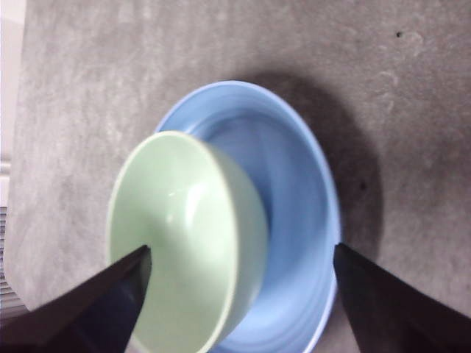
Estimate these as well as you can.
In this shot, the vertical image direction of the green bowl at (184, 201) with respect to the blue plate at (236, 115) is down.
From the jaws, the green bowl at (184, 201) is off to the left as seen in the photo.
